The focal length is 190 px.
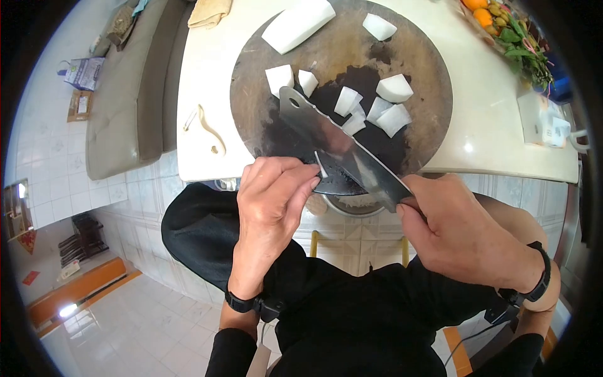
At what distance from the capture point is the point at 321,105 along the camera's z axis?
213mm

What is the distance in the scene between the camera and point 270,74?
192 mm

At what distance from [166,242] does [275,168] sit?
244 mm

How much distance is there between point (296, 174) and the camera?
0.189 meters

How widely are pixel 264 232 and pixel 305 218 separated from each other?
0.601 metres

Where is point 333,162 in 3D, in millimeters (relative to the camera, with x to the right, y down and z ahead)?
(40, -44, 226)

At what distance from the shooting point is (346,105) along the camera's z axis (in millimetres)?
200

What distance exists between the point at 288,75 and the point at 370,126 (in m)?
0.114

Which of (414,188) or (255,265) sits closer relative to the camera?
(414,188)

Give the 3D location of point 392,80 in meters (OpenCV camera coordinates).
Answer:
(0.097, -0.123, 0.157)

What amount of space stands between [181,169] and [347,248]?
667mm

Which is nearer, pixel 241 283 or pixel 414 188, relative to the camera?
pixel 414 188

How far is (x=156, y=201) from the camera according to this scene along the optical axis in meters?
1.012

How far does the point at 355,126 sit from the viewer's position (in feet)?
0.663

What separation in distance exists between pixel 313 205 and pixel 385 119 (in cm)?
58.0

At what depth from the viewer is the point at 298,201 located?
0.209 m

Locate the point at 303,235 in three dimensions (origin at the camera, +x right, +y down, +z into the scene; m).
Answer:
(0.015, 0.149, 0.780)

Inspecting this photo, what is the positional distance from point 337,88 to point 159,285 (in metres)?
1.938

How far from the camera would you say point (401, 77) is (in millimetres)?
154

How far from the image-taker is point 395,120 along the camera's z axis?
0.621 feet
